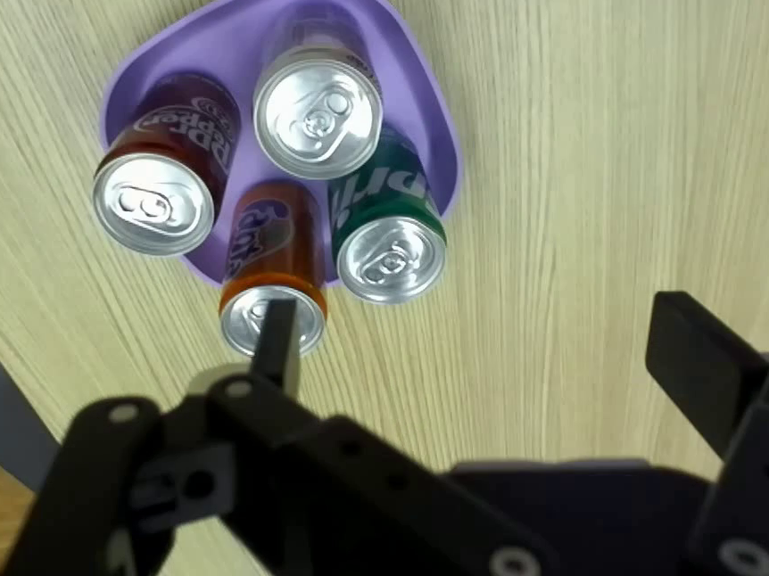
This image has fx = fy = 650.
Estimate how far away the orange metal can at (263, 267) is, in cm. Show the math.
Physical size ≈ 5.1 cm
Endpoints: (226, 268), (322, 266)
Apparent size = √((322 − 226)² + (268 − 266)²) = 96 px
Distance = focal length × physical size ÷ apparent size = 650 × 5.1 ÷ 96 = 34.5 cm
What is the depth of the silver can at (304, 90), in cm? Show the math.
Physical size ≈ 5.0 cm
Endpoints: (255, 90), (379, 90)
Apparent size = 379 − 255 = 124 px
Distance = focal length × physical size ÷ apparent size = 650 × 5.0 ÷ 124 = 26.2 cm
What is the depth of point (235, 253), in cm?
35.2
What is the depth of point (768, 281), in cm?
47.0
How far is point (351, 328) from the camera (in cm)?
48.0
